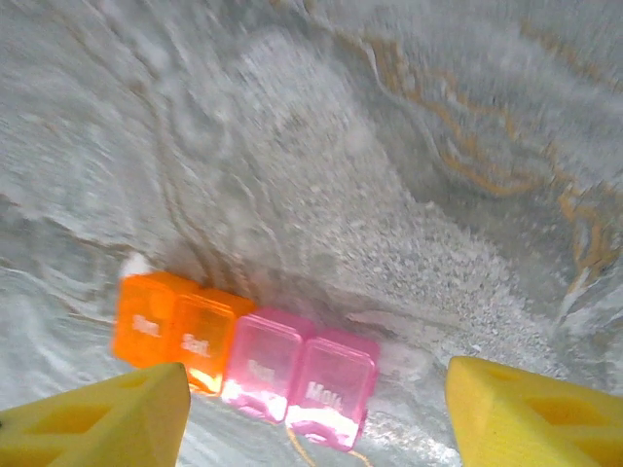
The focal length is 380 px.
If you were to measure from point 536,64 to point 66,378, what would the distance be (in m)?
0.271

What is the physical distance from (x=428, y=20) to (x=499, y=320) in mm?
118

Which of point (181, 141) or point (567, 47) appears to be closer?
point (567, 47)

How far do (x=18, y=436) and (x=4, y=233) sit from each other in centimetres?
20.8

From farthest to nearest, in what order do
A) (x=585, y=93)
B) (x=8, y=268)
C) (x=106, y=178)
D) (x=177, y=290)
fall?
(x=8, y=268) > (x=106, y=178) > (x=177, y=290) > (x=585, y=93)

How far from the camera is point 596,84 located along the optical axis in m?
0.131

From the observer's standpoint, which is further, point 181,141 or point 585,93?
point 181,141

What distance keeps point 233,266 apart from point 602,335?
0.485ft

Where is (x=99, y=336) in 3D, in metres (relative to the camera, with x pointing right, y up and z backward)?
(-0.114, -0.055, -0.202)

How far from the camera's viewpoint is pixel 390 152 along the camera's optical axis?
15.2cm

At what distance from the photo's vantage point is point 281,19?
0.162 meters

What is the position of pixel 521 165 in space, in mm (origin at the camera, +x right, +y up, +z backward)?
(77, 25, -139)

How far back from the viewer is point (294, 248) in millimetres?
167

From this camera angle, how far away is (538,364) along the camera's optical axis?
0.463 feet

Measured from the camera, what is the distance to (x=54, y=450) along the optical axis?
2.26 inches

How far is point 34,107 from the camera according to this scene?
0.675 ft

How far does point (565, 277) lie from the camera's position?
137 mm

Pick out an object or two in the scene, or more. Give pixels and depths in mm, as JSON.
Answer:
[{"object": "containers", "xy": [243, 355], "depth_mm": 152}, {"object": "pill", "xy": [135, 264], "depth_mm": 192}]
